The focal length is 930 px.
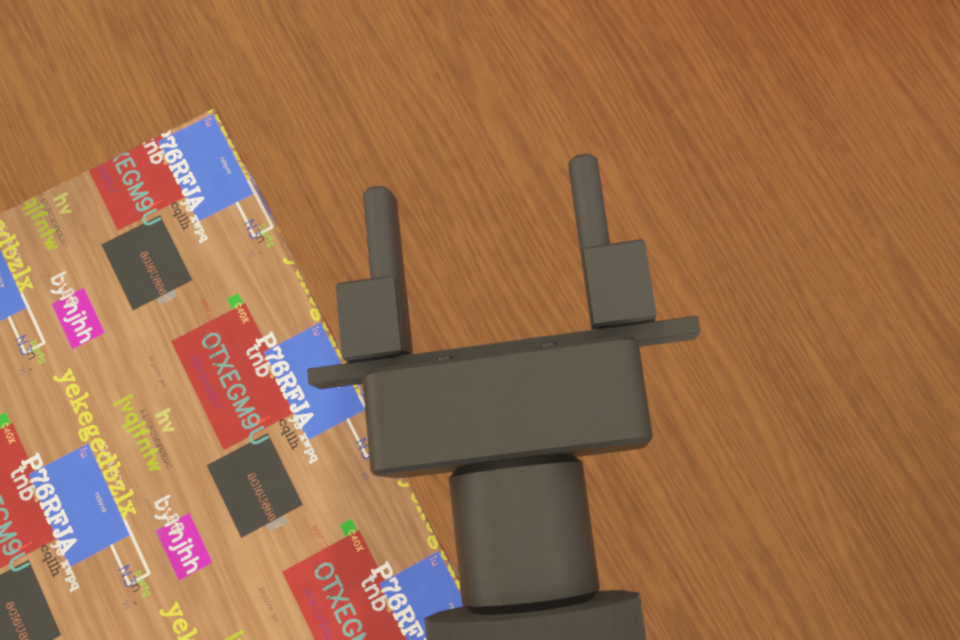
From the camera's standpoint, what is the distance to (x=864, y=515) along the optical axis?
143.8 centimetres

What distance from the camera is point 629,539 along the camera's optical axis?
4.696 feet

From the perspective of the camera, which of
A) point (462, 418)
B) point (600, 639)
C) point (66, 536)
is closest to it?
point (600, 639)

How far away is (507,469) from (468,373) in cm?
3.2

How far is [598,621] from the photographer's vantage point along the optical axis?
270 millimetres

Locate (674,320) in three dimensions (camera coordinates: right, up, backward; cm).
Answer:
(6.4, 0.0, -30.5)

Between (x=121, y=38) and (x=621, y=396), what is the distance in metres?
1.553

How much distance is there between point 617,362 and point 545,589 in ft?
0.238

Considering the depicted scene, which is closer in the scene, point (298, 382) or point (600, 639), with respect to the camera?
point (600, 639)

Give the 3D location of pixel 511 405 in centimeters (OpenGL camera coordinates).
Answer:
(1.0, -2.7, -29.0)

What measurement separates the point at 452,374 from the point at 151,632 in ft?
1.181

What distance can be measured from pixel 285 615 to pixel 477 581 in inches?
12.05

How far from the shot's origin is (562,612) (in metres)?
0.269

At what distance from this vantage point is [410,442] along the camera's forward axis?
0.956 ft

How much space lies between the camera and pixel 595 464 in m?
1.454

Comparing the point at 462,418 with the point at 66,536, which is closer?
the point at 462,418

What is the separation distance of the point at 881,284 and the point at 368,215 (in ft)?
4.510

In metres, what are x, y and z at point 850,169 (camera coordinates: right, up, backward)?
(0.619, 0.252, -1.548)

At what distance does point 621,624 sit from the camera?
10.84 inches

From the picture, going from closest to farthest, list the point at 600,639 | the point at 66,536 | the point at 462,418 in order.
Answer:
the point at 600,639
the point at 462,418
the point at 66,536

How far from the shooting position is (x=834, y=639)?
4.600 ft

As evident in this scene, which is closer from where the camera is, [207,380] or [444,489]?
[207,380]

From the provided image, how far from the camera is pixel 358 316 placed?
313 millimetres
